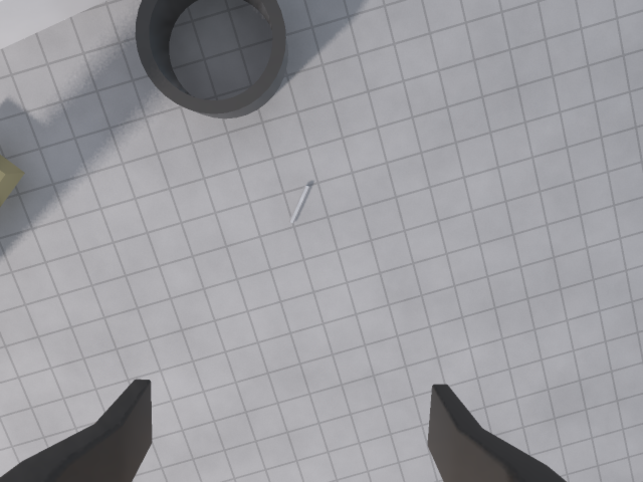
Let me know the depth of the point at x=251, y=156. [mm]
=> around 378 mm
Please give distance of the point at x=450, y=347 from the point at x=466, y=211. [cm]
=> around 11.0 cm
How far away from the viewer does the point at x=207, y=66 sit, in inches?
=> around 14.4 in
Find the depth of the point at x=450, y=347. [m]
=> around 0.409 m
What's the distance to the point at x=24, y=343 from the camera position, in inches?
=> around 15.6 in
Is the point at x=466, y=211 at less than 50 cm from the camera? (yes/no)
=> yes
